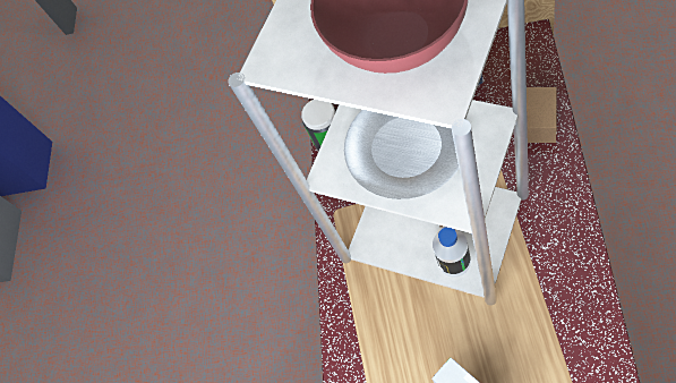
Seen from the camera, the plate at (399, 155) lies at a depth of 110 cm.
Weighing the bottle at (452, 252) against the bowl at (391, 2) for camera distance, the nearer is the bowl.
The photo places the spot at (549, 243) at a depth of 129 cm.
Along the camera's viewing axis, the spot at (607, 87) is 240 cm out.
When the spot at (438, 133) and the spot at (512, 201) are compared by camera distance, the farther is the spot at (512, 201).
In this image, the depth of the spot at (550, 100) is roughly 135 cm.
